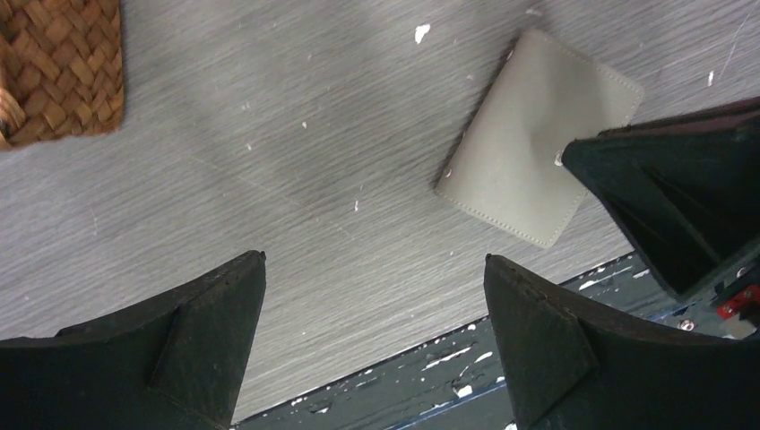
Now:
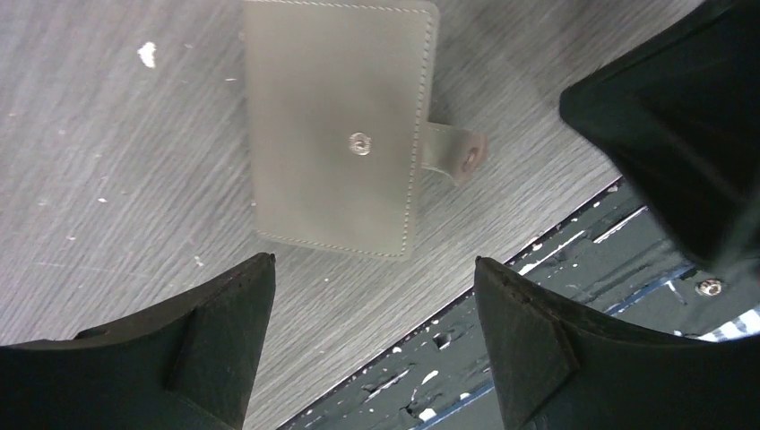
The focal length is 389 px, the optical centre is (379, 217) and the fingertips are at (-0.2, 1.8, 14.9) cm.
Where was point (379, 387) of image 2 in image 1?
[438, 359]
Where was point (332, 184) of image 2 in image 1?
[525, 177]
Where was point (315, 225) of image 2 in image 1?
[495, 203]
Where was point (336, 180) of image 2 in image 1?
[529, 176]
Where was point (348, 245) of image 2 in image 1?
[510, 224]
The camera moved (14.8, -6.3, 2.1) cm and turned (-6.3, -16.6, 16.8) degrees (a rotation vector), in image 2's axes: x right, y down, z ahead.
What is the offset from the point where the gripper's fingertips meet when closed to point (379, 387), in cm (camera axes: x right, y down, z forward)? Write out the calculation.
Same point in image 1: (438, 359)
Lens distortion: small
With the camera's turn undone = (438, 359) rotated by (6.3, 16.6, -16.8) degrees = (594, 283)
Disparity in x = 594 - 379 = 215 px
Pixels from centre = 594 - 379 = 215 px
Depth = (focal length * move right - pixels from centre * move ahead) / disparity = (389 * 14.8 - 215 * 2.1) / 215 = (5757.2 - 451.5) / 215 = 5305.7 / 215 = 24.7 cm
Right of the camera = (x - centre x) * depth / focal length = (379 - 379) * 24.7 / 389 = 0.0 cm
Down from the camera = (y - centre y) * depth / focal length = (387 - 217) * 24.7 / 389 = 10.8 cm
Offset = (right, down, depth) - fingertips = (0.0, 10.8, 24.7) - (-0.2, 1.8, 14.9) = (0.2, 9.0, 9.8) cm
Between the fingers? no
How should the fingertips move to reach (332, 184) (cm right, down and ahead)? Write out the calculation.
Same point in image 1: (525, 177)
Lens distortion: small
With the camera's turn undone = (525, 177) rotated by (6.3, 16.6, -16.8) degrees = (648, 55)
Disparity in x = 648 - 332 = 316 px
Pixels from centre = 648 - 379 = 269 px
Depth = (focal length * move right - pixels from centre * move ahead) / disparity = (389 * 14.8 - 269 * 2.1) / 316 = (5757.2 - 564.9) / 316 = 5192.3 / 316 = 16.4 cm
Right of the camera = (x - centre x) * depth / focal length = (332 - 379) * 16.4 / 389 = -2.0 cm
Down from the camera = (y - centre y) * depth / focal length = (184 - 217) * 16.4 / 389 = -1.4 cm
Offset = (right, down, depth) - fingertips = (-2.0, -1.4, 16.4) - (-0.2, 1.8, 14.9) = (-1.8, -3.2, 1.5) cm
Between the fingers? no
